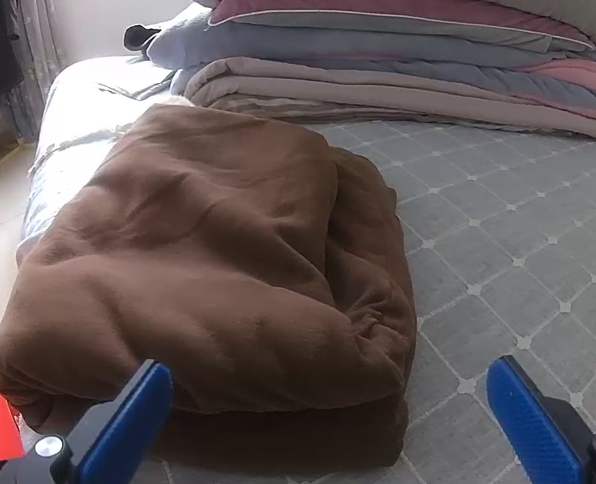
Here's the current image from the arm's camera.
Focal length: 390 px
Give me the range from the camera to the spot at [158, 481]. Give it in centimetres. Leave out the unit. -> 17.4
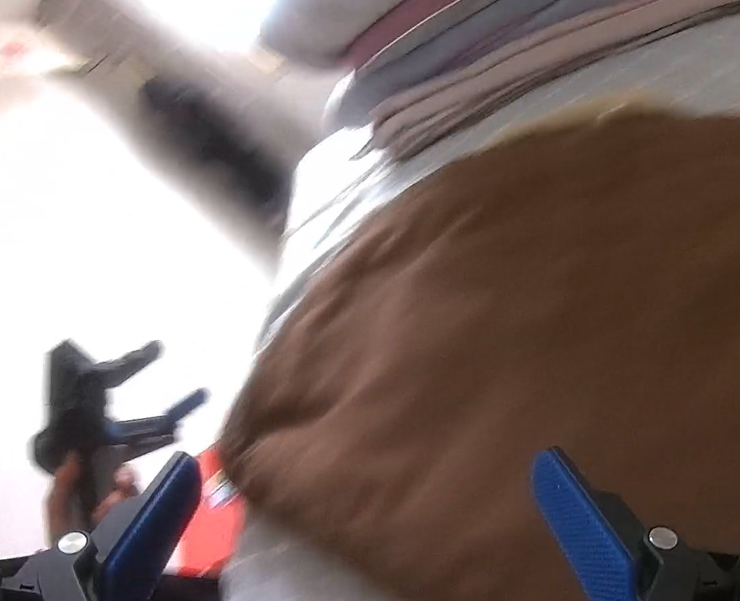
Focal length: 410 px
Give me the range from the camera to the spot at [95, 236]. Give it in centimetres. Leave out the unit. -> 150.8
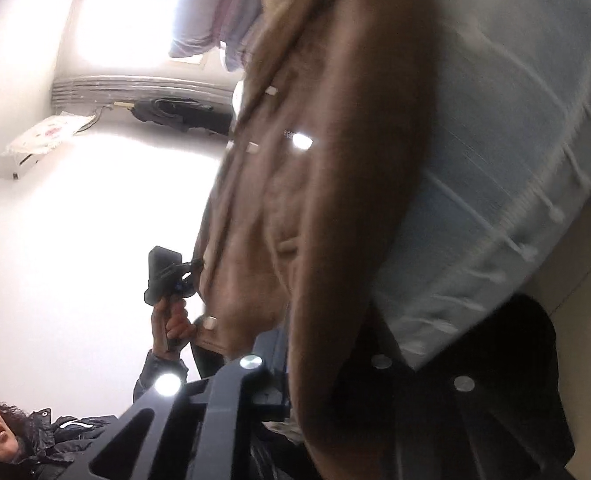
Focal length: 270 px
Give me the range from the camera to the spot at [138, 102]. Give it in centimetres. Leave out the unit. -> 223.1
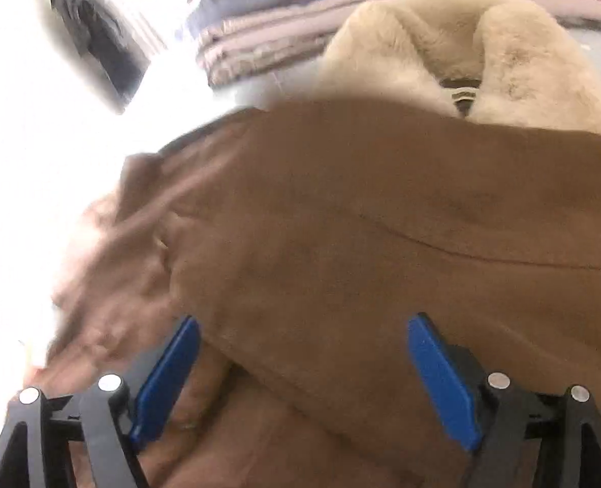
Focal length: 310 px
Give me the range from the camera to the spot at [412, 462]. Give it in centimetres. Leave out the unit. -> 11.9
